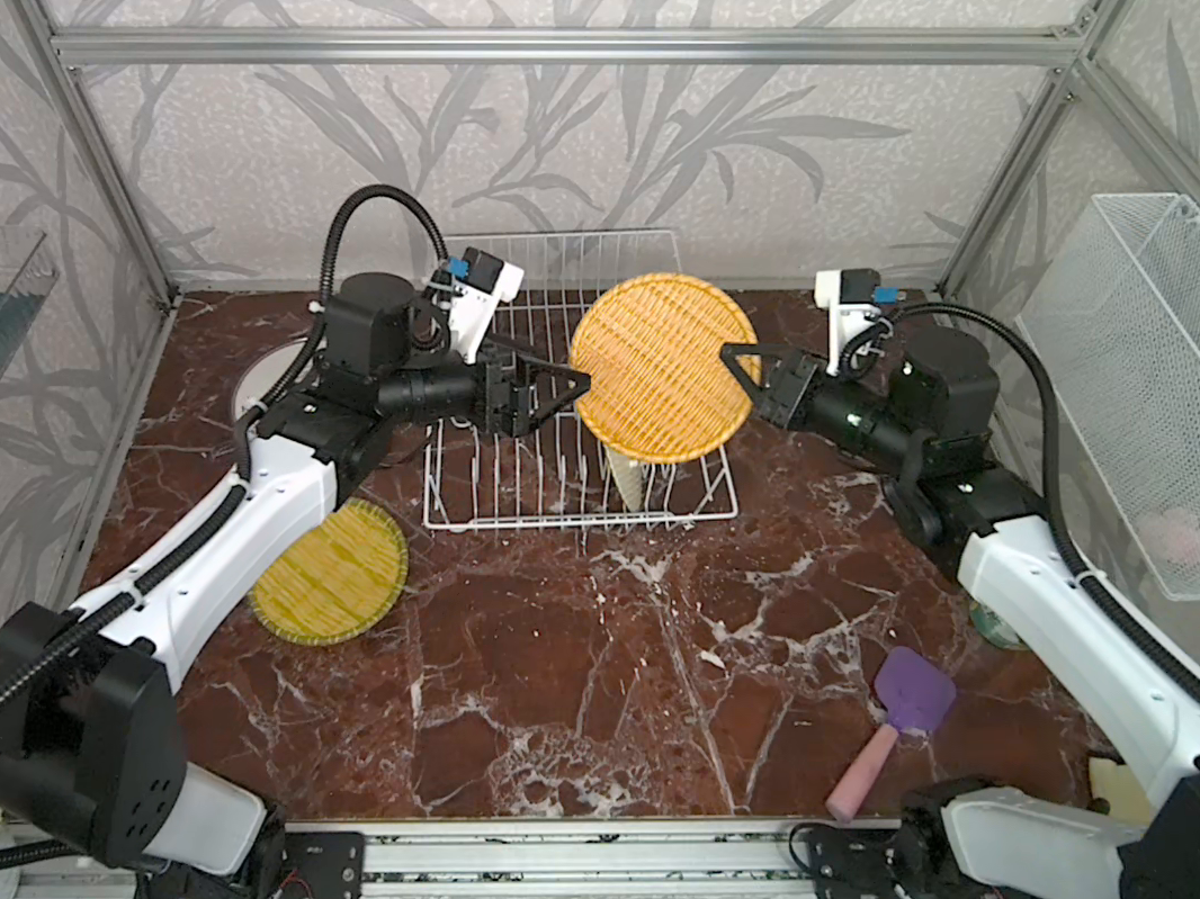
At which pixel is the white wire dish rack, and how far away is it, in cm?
(567, 483), 102.8 cm
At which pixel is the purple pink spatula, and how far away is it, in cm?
(911, 692), 85.6 cm
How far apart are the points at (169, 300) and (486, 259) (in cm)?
75.9
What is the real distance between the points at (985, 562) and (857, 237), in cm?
76.6
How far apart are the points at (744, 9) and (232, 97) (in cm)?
62.9
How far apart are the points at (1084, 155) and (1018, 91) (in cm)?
11.2
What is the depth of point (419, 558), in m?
0.96
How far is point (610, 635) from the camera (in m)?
0.90
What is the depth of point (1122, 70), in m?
0.94
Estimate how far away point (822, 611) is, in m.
0.92
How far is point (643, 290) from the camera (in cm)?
79.1
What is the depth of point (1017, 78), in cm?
102.6
